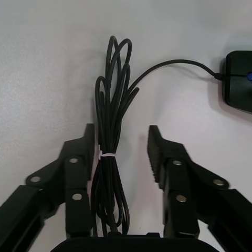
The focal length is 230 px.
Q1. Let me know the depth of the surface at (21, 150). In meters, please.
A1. 0.180

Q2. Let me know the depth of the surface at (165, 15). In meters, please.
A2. 0.227

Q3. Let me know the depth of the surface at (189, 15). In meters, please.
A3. 0.235

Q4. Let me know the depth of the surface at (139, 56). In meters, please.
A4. 0.215

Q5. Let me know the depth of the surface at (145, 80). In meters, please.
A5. 0.215

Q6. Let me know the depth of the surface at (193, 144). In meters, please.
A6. 0.223

